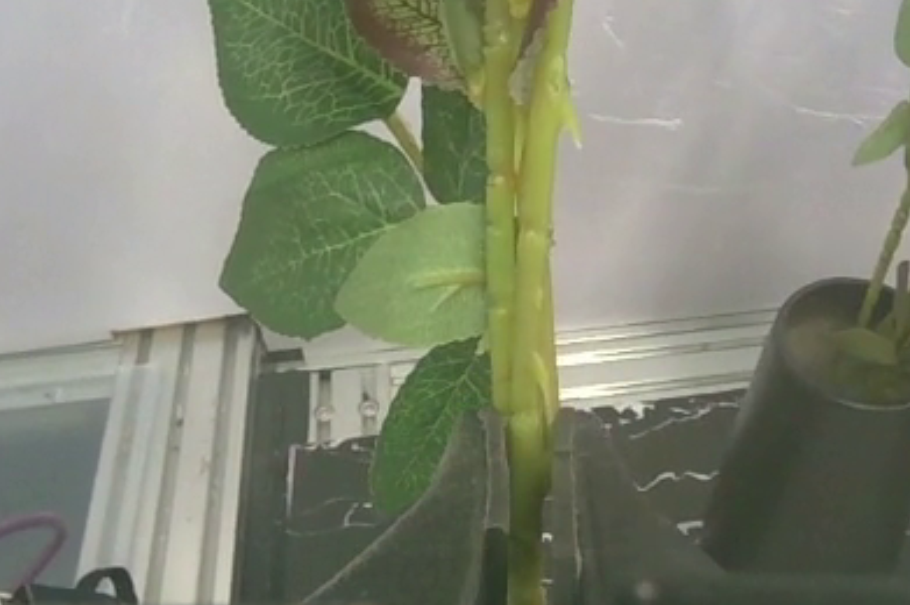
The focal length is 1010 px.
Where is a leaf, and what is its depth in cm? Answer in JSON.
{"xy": [333, 191], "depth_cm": 15.2}
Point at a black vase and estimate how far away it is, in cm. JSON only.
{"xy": [820, 475], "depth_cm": 41.0}
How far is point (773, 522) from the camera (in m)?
0.444
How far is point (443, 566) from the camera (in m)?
0.086
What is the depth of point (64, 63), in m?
0.547
